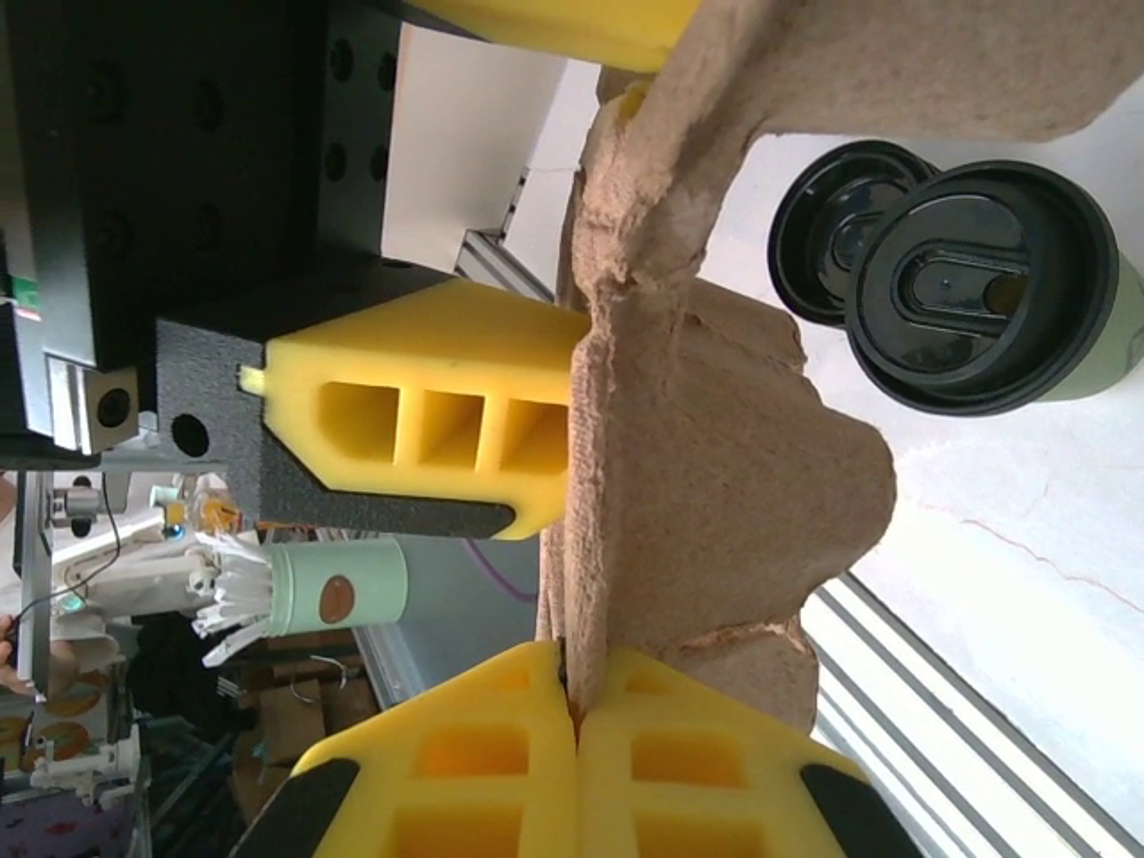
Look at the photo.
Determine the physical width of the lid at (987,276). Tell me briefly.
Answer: 7.9 cm, roughly.
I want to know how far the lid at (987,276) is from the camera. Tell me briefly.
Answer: Roughly 22.9 cm from the viewpoint.
